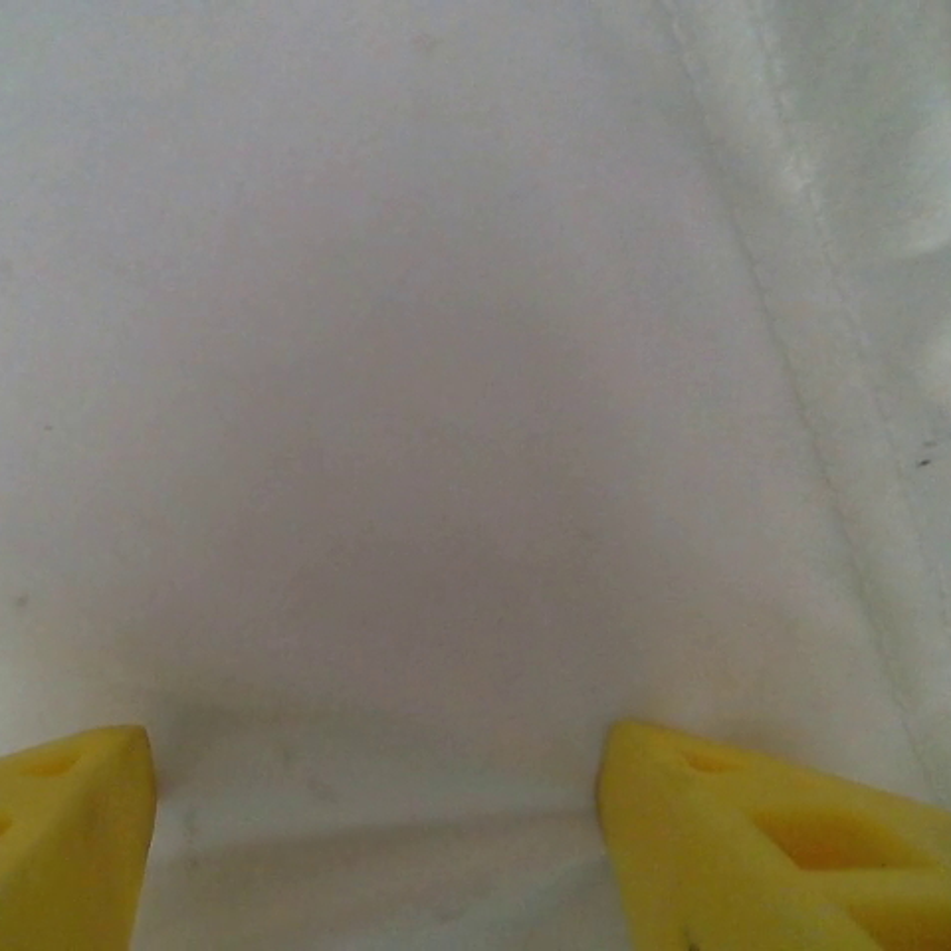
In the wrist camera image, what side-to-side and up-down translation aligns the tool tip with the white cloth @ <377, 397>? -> left: 0 millimetres, up: 42 millimetres
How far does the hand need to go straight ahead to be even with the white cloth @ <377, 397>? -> 12 millimetres
